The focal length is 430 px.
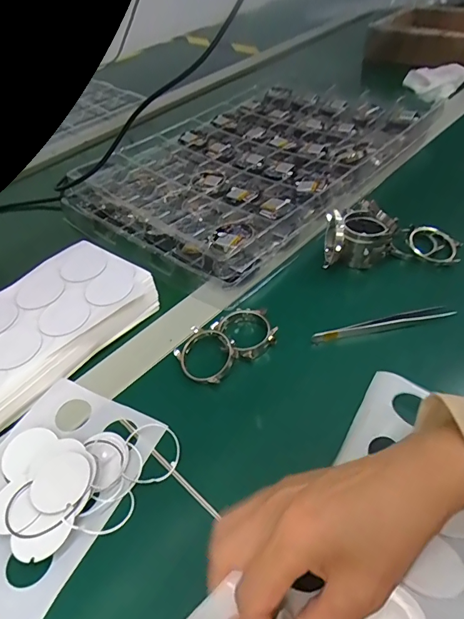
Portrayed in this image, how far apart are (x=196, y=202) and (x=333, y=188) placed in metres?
0.162

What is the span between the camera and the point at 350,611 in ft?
0.632

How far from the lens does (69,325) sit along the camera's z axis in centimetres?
36.0

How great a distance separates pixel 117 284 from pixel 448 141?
49.5 cm

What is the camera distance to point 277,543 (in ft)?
0.652

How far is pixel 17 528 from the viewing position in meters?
0.272

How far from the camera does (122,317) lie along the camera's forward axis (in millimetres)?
391

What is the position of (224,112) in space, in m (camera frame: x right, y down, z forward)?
(-0.012, -0.315, 0.679)

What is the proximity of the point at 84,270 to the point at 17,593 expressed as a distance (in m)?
0.257

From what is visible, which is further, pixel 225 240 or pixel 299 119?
pixel 299 119

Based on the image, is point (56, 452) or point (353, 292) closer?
point (56, 452)

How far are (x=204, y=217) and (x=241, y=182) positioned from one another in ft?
0.250

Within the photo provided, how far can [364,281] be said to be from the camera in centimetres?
43.5

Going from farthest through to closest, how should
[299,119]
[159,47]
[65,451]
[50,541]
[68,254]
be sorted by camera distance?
1. [159,47]
2. [299,119]
3. [68,254]
4. [65,451]
5. [50,541]

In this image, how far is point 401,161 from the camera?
598 mm

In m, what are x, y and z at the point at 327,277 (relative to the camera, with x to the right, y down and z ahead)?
(0.099, -0.033, 0.440)

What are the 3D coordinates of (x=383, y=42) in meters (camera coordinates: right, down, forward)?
(0.268, -0.471, 0.752)

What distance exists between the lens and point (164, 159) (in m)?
0.594

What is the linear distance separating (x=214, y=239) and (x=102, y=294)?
0.428 ft

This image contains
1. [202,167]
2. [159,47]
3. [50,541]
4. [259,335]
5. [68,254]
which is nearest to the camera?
[50,541]

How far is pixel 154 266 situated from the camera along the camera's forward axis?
448 mm

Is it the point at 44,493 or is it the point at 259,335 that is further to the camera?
the point at 259,335
